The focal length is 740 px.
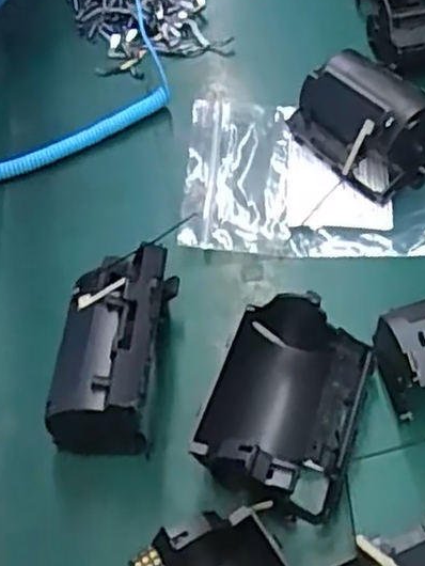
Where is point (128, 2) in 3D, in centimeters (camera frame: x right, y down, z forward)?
(-5.2, -17.3, 44.9)

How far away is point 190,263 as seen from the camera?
34.6cm

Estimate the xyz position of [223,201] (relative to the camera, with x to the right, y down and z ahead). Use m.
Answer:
(0.006, -0.039, 0.354)

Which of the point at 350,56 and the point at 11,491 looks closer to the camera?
the point at 11,491

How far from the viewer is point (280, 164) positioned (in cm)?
37.3

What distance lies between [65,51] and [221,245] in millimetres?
178

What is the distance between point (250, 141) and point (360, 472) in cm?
17.7

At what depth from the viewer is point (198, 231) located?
343 millimetres

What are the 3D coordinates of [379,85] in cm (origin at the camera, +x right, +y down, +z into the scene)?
(8.0, -9.4, 34.2)

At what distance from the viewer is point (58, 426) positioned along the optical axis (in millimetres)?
278

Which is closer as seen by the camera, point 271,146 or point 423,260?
point 423,260

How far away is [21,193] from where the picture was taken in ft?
1.272

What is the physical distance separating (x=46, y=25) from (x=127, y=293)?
25.8cm

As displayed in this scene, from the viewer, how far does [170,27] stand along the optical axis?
0.442 meters

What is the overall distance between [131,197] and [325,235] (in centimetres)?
10.8

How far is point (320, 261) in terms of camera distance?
0.337 meters

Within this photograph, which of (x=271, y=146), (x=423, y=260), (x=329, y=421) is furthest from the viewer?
(x=271, y=146)

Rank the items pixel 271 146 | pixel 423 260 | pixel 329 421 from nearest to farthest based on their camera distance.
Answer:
pixel 329 421
pixel 423 260
pixel 271 146

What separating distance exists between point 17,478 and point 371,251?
17.5 cm

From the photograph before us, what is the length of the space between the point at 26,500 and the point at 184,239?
124 millimetres

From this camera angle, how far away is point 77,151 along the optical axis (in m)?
0.394

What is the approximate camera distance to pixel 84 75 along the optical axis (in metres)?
0.426

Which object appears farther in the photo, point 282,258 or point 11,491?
point 282,258
